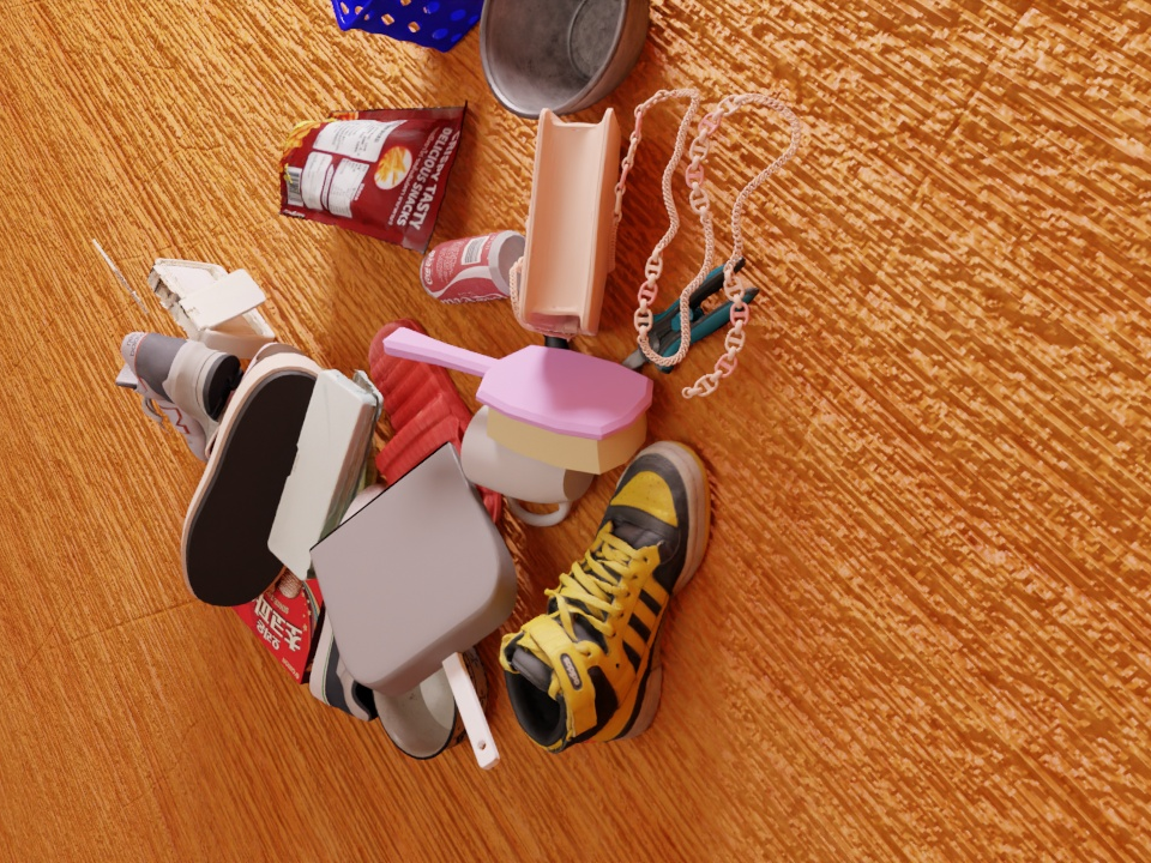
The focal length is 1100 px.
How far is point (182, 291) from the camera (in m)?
1.133
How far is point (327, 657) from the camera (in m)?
0.989
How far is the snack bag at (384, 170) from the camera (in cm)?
100.7
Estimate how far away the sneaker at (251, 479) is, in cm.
111.3
